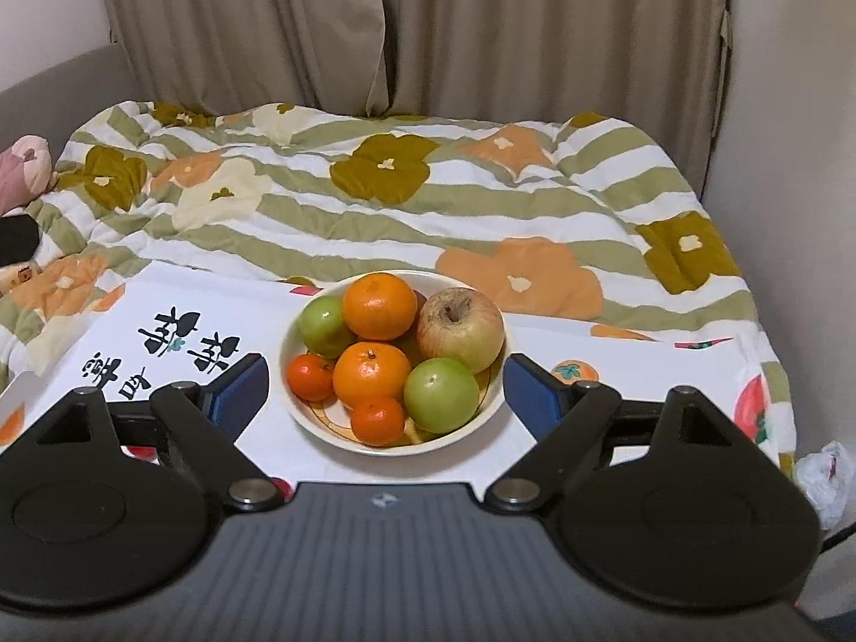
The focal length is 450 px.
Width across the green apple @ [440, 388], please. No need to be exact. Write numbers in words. fifty-two millimetres
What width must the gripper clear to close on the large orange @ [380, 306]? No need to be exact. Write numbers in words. fifty-eight millimetres
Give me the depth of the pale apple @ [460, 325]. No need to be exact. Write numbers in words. three hundred thirty-three millimetres
